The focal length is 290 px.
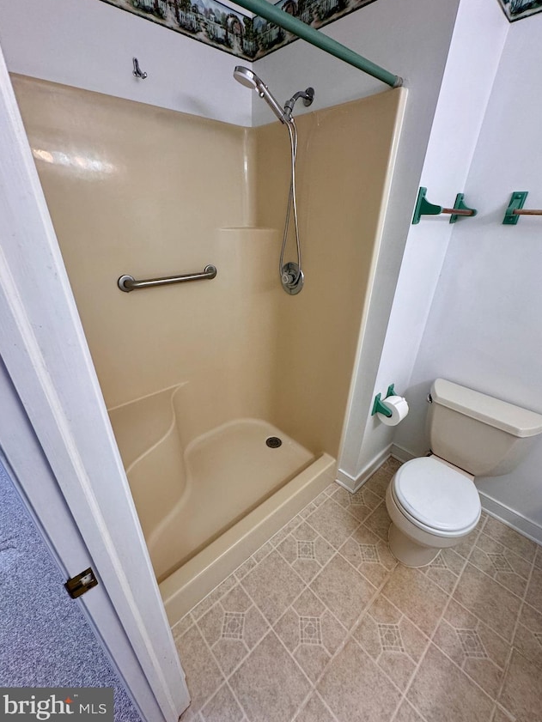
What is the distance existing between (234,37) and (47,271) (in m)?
1.68

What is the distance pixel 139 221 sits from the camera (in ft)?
4.24

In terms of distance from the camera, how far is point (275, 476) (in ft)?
5.48

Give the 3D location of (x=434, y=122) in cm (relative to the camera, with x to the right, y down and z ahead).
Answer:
(51, -74, 92)

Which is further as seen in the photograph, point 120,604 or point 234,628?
point 234,628

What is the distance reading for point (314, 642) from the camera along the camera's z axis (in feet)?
3.55

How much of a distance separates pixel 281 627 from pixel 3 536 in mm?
1380

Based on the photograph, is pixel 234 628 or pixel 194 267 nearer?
pixel 234 628

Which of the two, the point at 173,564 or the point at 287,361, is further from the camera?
the point at 287,361

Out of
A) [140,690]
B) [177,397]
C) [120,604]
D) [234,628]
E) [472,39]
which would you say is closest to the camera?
[120,604]

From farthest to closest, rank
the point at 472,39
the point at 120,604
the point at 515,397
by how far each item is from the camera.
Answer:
1. the point at 515,397
2. the point at 472,39
3. the point at 120,604

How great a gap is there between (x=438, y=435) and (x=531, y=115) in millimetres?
1308

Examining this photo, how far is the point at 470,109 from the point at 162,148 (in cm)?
120

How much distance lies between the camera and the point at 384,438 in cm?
173

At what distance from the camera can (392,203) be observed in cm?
107

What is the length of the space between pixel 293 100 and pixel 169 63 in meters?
0.54

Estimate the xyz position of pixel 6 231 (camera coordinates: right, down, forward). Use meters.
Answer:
(-0.27, -0.13, 0.30)

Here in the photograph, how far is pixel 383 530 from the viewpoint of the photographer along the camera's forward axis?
1467 millimetres

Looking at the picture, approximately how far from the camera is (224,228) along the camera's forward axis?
154cm

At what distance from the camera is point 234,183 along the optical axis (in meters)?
1.51

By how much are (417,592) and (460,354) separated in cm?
107

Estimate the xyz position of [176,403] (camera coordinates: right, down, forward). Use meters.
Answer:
(-0.53, 0.24, 1.65)

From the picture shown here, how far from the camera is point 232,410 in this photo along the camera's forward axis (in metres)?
1.97
